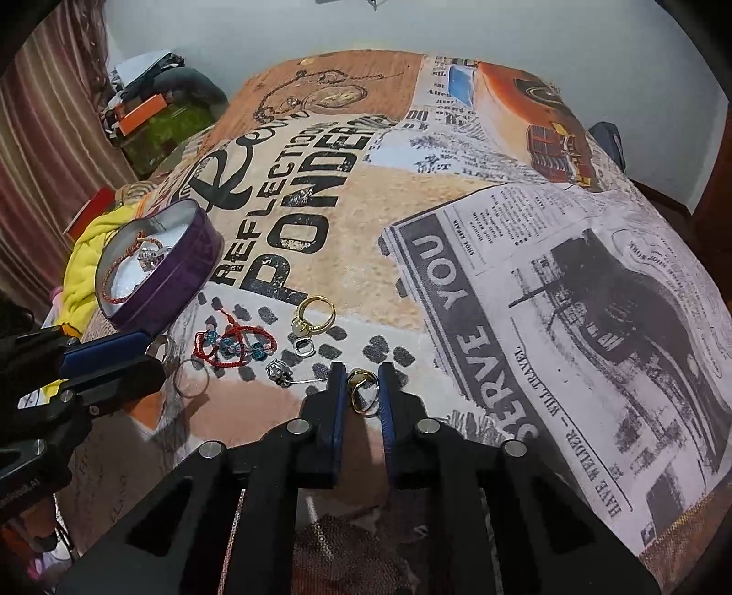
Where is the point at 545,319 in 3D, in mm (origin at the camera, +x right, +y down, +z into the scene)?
(100, 9, 126)

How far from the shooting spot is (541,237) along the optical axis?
5.56 inches

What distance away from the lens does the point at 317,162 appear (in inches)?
7.50

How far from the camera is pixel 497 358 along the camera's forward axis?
0.124 metres

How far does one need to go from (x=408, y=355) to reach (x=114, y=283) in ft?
0.658

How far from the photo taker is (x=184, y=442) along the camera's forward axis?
11.1 cm

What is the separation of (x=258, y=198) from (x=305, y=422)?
0.560 feet

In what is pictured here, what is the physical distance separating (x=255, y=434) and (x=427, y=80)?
2.006ft

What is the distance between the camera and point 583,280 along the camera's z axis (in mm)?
126

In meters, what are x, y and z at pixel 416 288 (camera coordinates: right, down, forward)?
(0.031, -0.008, 0.146)

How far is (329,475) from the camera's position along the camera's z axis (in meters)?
0.064

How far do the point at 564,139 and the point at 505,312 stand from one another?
406mm

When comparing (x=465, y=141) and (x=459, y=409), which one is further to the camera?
(x=465, y=141)

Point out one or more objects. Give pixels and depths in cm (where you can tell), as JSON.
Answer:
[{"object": "printed cloth", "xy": [503, 275], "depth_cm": 13.9}, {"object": "small gold ring", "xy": [363, 392]}]

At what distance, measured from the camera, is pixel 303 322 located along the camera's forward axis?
14.4 centimetres

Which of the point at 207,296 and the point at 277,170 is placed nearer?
the point at 207,296

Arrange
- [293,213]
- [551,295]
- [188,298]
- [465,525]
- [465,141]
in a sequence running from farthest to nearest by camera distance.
[465,141]
[293,213]
[188,298]
[551,295]
[465,525]

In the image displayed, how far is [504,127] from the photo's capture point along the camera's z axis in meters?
0.326
